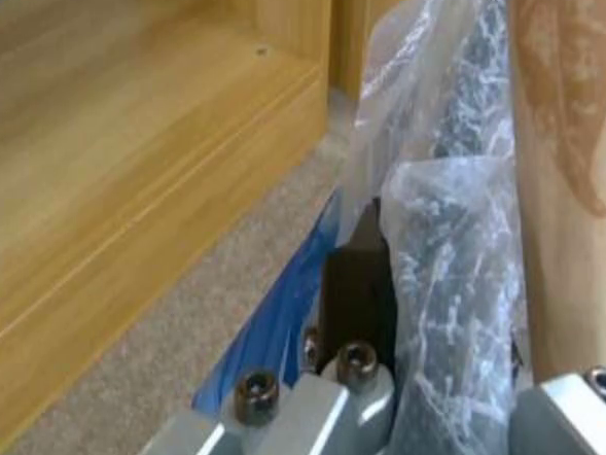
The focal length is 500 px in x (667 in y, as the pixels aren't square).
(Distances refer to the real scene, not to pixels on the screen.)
| pixel [80, 149] distance from pixel [149, 183] | 8.5 centimeters |
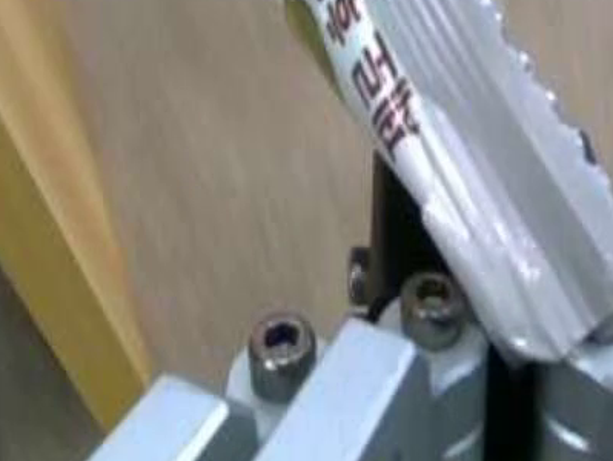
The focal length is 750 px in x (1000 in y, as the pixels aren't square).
| pixel [51, 375] distance from pixel [200, 298] | 8.5 centimeters |
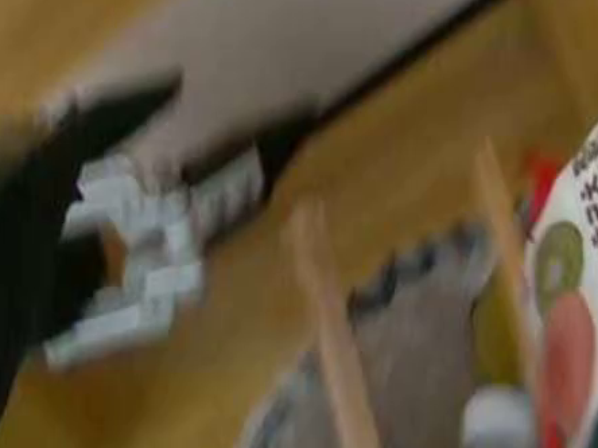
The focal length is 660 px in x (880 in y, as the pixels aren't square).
| pixel [310, 61] distance from pixel [3, 23] | 58.8 centimeters |
